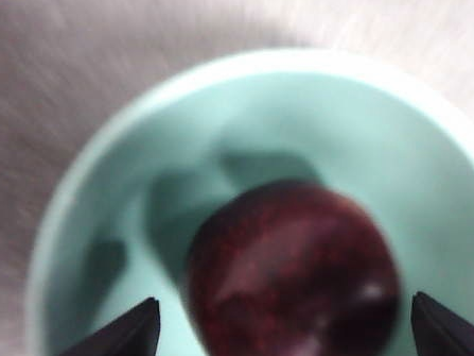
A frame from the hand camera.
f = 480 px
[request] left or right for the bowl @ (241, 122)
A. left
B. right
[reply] A
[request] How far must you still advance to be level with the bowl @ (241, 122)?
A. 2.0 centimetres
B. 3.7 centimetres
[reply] B
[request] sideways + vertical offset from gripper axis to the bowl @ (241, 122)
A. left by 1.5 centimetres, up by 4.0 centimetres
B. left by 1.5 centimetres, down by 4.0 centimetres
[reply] A
